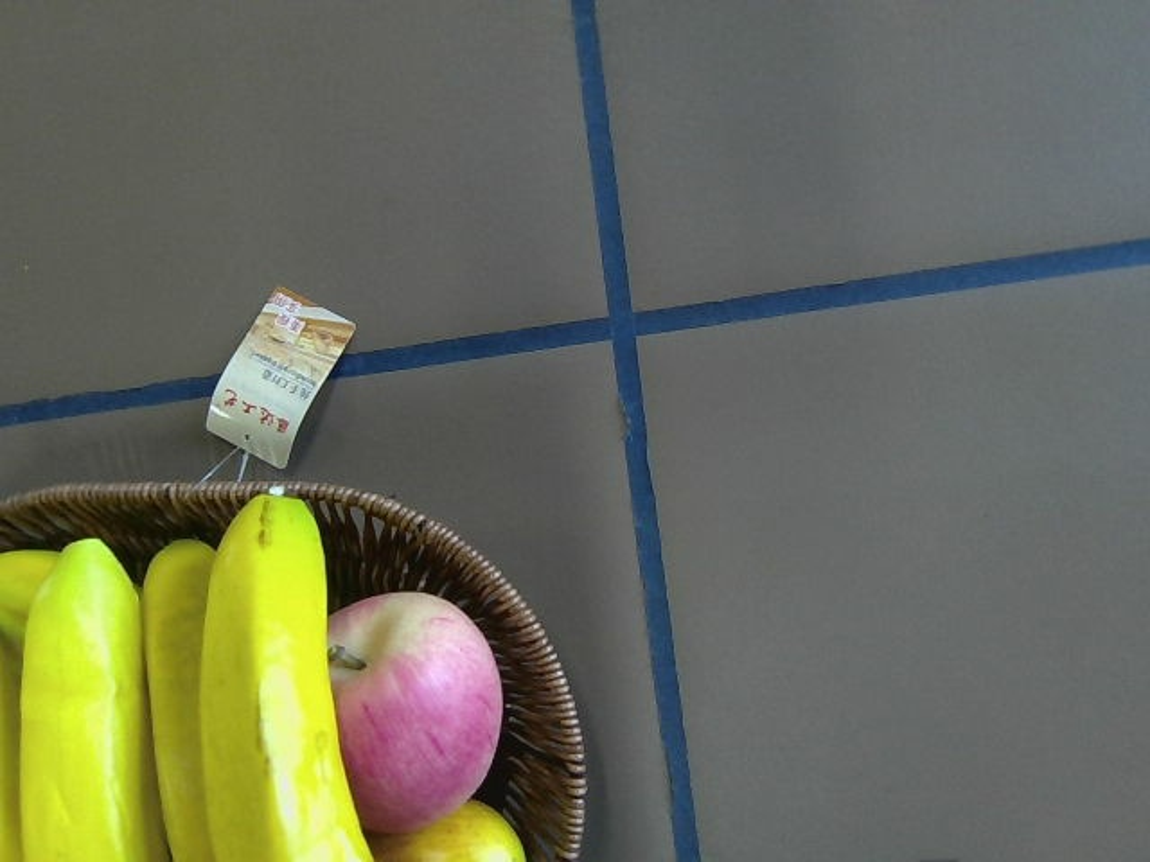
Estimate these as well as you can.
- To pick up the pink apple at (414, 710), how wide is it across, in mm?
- Around 58 mm across.
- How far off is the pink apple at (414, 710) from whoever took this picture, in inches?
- It's about 10.9 in away.
